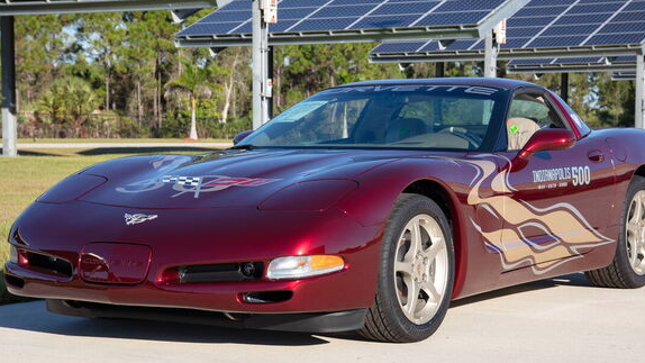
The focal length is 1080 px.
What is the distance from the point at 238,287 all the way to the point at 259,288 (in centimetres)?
9

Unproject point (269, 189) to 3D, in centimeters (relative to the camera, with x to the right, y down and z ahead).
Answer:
(-24, 4, 485)

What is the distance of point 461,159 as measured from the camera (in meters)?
5.54

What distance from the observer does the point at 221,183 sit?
5.00 meters

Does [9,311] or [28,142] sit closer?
[9,311]

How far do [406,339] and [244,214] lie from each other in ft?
3.14

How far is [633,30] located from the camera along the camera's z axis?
28222mm

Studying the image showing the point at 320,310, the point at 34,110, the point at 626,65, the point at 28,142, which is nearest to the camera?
the point at 320,310

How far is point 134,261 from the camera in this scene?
182 inches

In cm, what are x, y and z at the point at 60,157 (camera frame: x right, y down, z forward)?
(-647, -58, 2671)

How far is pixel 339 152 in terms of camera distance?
559 cm

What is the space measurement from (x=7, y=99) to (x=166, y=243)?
23417 mm

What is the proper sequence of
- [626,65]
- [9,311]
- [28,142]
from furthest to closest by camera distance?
[28,142]
[626,65]
[9,311]

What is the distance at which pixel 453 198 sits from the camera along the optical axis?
17.2ft

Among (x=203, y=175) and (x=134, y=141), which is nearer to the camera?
(x=203, y=175)

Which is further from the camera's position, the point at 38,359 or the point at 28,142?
the point at 28,142

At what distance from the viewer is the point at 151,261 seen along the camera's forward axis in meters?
4.59

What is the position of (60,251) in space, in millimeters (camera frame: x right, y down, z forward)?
(-1161, 308, 4795)

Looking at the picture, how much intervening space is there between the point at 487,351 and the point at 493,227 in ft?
2.95

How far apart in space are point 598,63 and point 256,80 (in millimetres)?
23601

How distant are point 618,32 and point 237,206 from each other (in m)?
25.5

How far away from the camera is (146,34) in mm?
62112

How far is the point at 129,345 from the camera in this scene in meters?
4.87
